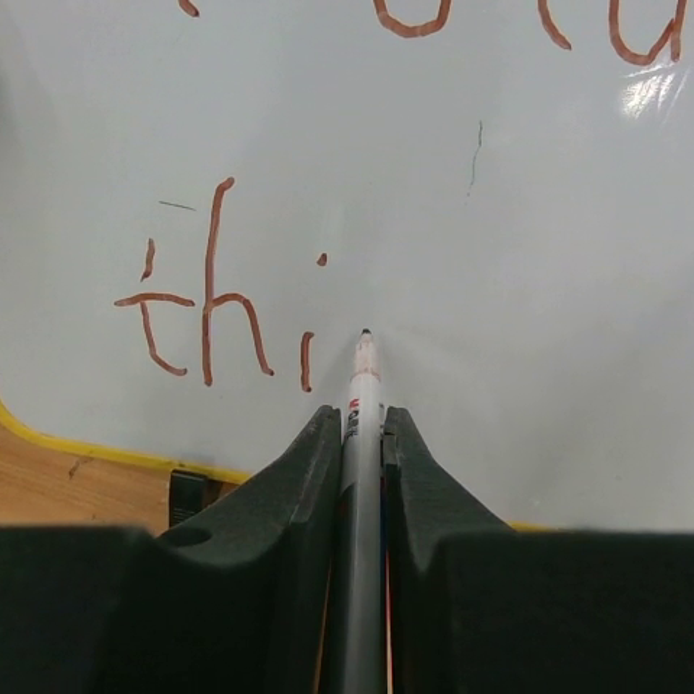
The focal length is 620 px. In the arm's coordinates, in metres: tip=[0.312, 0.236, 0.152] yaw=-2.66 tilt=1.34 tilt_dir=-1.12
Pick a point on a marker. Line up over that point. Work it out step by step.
Marker: pixel (356, 658)
Spot straight below the gripper: (342, 527)
Gap right in the image ≈ -0.005 m (measured parallel to the ground, though from here the point appears right of the landing spot)
Gap up in the image ≈ -0.050 m
Image right, in the arm's axes = (cos(yaw), sin(yaw)) = (cos(-2.66), sin(-2.66)) = (-0.886, -0.463)
Image up, in the arm's axes = (-sin(yaw), cos(yaw)) = (0.463, -0.886)
Move = gap right * image right + gap up * image up = -0.005 * (-0.886, -0.463) + (-0.050) * (0.463, -0.886) = (-0.019, 0.047) m
Target = tip + move = (0.312, 0.236) + (-0.019, 0.047) = (0.293, 0.283) m
Distance to move = sqrt((-0.019)^2 + 0.047^2) = 0.051 m
Lined up already (within 0.02 m)? 0.051 >= 0.02, so no
